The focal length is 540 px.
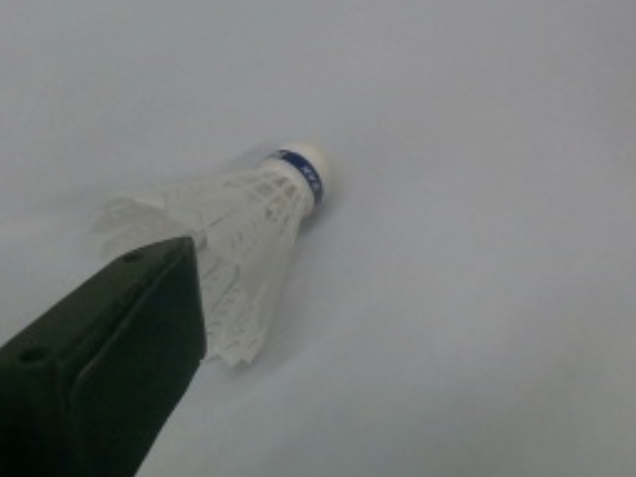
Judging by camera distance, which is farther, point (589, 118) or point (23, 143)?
point (589, 118)

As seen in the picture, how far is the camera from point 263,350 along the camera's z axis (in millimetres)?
192

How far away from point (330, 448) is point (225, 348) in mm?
49

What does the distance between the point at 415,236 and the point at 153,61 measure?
128mm

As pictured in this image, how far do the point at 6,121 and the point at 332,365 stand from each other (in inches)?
5.77

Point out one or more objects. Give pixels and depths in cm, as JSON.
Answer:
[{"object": "shuttlecock", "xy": [245, 228], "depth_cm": 16.9}]

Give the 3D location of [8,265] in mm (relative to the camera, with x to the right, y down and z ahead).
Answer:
(-100, 9, 190)

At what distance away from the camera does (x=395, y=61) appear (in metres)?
0.25

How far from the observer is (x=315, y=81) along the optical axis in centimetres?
23.8

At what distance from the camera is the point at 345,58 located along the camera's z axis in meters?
0.24

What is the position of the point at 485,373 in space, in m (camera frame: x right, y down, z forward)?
(0.064, 0.052, 0.201)

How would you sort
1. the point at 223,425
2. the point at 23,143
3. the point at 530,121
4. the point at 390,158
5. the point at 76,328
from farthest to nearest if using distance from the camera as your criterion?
the point at 530,121, the point at 390,158, the point at 23,143, the point at 223,425, the point at 76,328

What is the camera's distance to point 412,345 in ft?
0.66

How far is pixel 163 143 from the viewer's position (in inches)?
8.45

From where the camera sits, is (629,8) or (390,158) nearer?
(390,158)

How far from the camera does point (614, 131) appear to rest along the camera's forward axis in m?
0.26

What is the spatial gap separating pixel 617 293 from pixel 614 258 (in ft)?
0.06

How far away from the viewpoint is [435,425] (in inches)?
7.55
